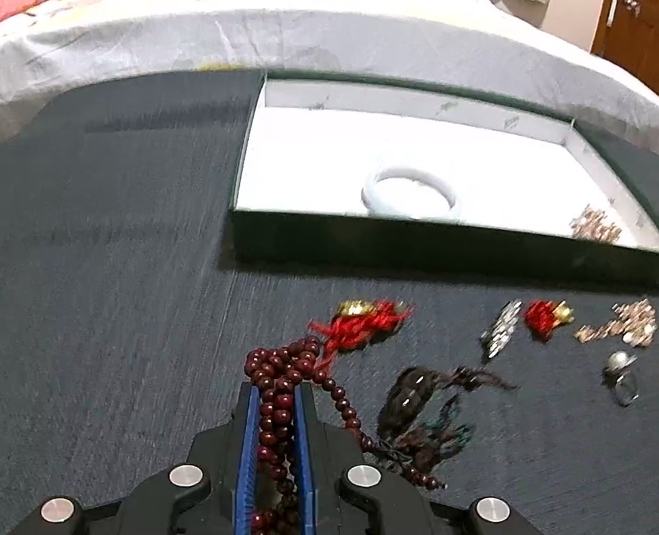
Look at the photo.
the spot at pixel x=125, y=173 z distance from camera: 276 millimeters.
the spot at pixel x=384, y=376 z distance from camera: 181 millimeters.
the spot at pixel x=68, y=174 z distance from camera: 271 millimeters.
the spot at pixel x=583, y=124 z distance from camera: 515 millimeters.
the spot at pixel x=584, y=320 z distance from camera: 219 millimeters.
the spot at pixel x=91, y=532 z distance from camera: 53 millimeters.
